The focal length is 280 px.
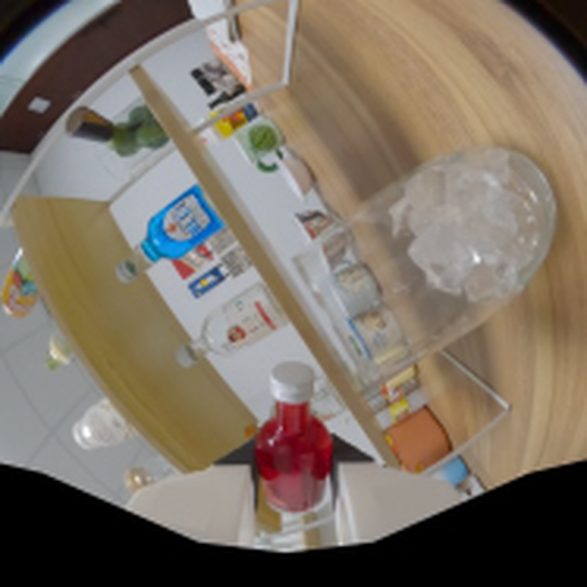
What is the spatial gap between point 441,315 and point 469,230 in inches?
1.23

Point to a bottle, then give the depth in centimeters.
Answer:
[183, 227], 17.1 centimeters

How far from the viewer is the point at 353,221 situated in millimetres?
96

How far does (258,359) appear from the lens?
2163 millimetres

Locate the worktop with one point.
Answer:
(406,80)

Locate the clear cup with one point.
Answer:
[459,243]

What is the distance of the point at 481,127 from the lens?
104 mm

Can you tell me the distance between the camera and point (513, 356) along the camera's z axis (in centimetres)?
19.1

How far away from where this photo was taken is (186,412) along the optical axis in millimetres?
261

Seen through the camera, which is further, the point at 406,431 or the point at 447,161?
the point at 406,431

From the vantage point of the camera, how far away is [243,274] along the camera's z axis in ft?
6.577

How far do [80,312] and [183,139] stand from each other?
0.173 m

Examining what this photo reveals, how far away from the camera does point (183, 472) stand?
0.201 metres

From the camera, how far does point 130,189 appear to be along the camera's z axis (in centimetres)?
179.2

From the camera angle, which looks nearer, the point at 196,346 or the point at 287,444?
the point at 287,444

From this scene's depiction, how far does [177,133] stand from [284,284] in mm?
123

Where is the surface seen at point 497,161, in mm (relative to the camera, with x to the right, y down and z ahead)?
(82, -54, 76)

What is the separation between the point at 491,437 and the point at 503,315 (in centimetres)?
27.2

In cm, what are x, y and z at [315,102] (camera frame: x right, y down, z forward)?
(2.9, -24.3, 28.3)

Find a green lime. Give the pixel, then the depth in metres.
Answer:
[262, 142], 0.534 metres

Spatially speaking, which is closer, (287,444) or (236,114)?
(287,444)
